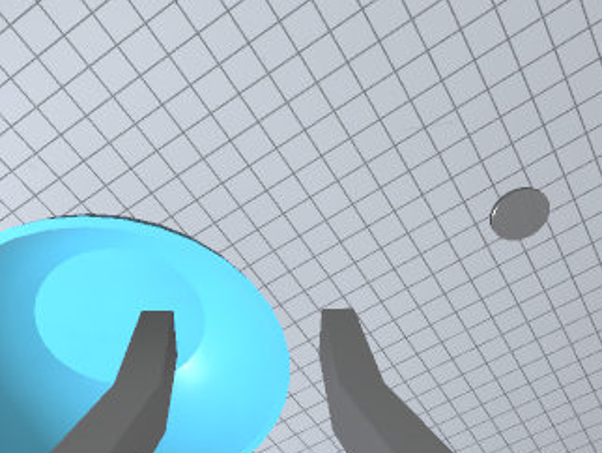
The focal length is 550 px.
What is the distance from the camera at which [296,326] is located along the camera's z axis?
20.2 centimetres

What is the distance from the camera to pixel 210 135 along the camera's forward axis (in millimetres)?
163

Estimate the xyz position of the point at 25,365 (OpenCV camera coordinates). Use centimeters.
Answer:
(-9.7, 4.9, 18.3)

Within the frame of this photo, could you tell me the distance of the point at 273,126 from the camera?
0.165 m

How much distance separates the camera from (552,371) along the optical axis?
0.228 meters

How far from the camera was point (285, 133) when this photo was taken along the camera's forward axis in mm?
167

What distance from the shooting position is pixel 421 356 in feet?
0.709

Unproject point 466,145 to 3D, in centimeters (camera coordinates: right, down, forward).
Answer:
(5.0, -2.5, 17.6)

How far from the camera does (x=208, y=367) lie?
0.643 ft

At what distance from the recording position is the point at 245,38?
5.98 inches
